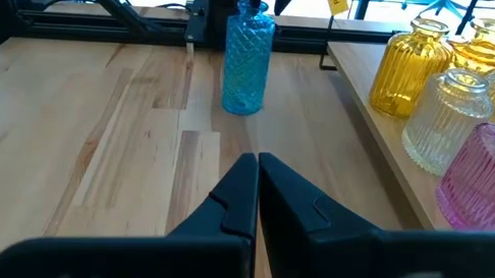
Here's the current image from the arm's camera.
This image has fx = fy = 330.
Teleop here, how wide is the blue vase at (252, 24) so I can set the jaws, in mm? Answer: Something like 52 millimeters.
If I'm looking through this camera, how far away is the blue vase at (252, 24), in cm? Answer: The camera is 35.5 centimeters from the blue vase at (252, 24).
